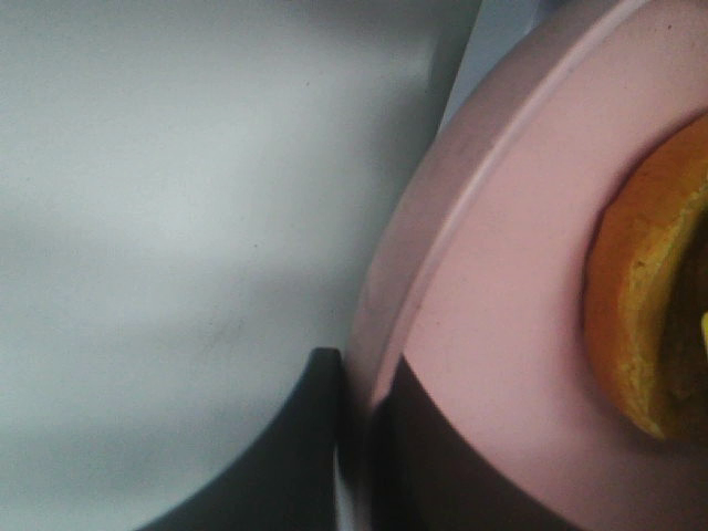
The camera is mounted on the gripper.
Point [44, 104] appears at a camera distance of 0.16 m.
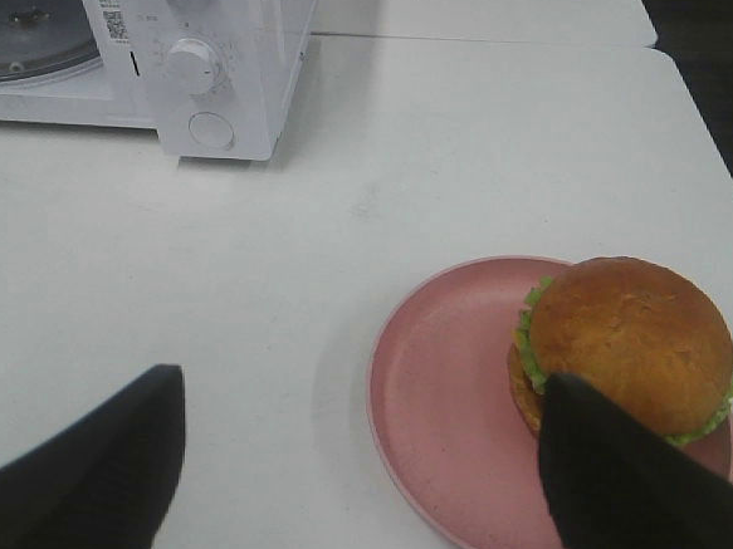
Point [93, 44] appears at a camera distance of 0.55 m.
